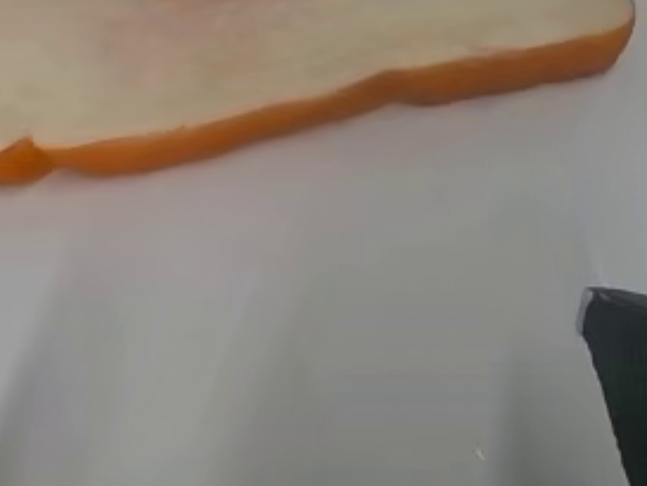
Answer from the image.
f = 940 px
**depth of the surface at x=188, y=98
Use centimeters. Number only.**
15.8

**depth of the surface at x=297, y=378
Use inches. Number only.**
5.4

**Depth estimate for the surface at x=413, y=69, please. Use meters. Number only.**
0.158

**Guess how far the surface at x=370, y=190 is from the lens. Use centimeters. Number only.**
15.6

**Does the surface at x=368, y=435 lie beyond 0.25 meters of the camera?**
no

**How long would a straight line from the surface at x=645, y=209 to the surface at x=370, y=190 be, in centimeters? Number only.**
4.1

